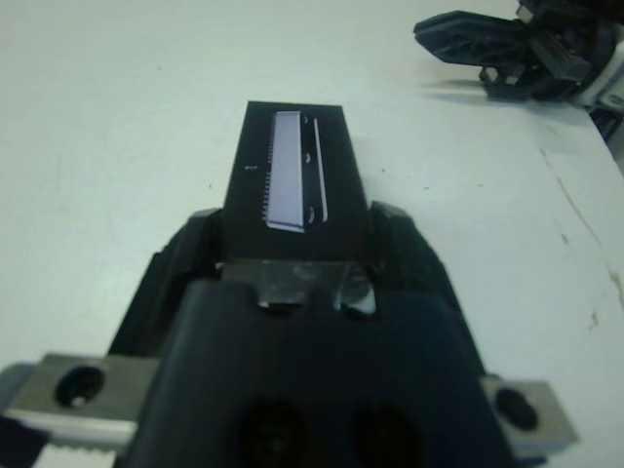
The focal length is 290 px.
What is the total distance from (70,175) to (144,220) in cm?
7.6

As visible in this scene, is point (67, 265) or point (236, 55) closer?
point (67, 265)

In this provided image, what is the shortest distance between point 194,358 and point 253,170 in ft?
0.30

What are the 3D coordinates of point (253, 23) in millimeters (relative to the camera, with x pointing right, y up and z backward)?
(-47, 224, -301)

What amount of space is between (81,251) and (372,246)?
0.18 m

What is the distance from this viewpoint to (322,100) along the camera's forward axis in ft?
0.79

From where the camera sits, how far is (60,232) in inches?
7.35

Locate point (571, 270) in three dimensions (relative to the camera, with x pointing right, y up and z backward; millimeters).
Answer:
(162, -21, -167)

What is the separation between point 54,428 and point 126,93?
0.930 feet

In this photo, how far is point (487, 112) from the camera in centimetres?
23.0

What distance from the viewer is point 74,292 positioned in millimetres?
168

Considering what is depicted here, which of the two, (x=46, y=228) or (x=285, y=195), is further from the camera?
(x=46, y=228)

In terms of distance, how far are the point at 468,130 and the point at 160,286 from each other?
0.798 feet

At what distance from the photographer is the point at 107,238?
184 millimetres

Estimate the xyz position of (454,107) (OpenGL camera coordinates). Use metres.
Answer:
(0.128, 0.105, -0.234)

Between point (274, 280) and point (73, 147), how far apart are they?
22.4cm

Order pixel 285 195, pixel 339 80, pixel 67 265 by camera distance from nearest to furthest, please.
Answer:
pixel 285 195
pixel 67 265
pixel 339 80

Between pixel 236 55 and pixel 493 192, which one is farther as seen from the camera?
pixel 236 55

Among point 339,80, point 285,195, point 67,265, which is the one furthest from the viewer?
point 339,80

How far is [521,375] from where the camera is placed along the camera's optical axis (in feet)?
0.47

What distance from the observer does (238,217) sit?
0.11m

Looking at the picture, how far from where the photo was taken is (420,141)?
217mm

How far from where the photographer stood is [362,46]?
0.910ft
